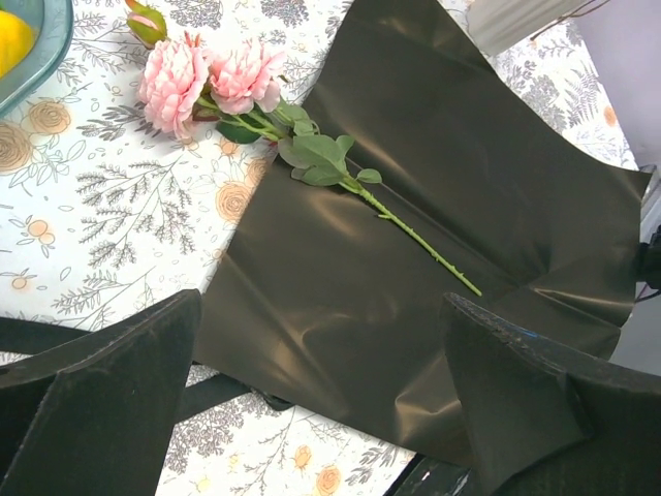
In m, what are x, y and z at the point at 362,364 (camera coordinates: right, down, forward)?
(0.041, 0.114, 0.414)

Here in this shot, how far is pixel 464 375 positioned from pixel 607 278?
604 millimetres

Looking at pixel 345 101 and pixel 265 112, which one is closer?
pixel 265 112

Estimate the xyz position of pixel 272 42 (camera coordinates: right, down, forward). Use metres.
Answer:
(-0.052, -0.216, 0.415)

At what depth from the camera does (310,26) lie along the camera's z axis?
0.441 meters

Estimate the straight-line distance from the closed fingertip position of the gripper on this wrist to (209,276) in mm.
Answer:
233

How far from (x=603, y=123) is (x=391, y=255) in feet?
1.831

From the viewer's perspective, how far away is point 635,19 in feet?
2.234

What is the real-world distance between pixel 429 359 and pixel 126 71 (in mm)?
416

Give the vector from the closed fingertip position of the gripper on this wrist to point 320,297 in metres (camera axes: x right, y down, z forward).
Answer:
(0.000, 0.027, 0.253)

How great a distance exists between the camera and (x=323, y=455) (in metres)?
0.395

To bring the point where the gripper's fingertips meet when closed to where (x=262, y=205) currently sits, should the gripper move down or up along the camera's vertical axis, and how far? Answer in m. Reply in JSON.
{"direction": "up", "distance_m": 0.063}

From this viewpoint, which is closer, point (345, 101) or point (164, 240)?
point (164, 240)

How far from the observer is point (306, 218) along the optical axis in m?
0.407

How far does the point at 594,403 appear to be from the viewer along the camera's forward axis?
0.213 feet

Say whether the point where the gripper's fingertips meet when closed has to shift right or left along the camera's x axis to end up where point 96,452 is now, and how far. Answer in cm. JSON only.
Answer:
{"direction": "left", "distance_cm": 4.5}

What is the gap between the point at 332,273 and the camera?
1.355 feet

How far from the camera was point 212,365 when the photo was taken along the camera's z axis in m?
0.332

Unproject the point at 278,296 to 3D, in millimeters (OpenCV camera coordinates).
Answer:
(-41, 41, 380)

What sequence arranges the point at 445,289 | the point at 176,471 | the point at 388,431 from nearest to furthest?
1. the point at 176,471
2. the point at 388,431
3. the point at 445,289

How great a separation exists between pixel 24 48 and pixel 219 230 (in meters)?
0.189

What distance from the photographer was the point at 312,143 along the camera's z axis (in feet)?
1.157

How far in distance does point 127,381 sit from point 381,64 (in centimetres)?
47.1

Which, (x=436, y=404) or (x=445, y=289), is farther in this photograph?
(x=445, y=289)

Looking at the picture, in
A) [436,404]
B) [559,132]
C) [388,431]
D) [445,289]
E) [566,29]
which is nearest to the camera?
[388,431]

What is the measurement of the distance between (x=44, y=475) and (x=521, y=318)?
57.8 cm

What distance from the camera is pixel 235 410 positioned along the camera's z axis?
359 millimetres
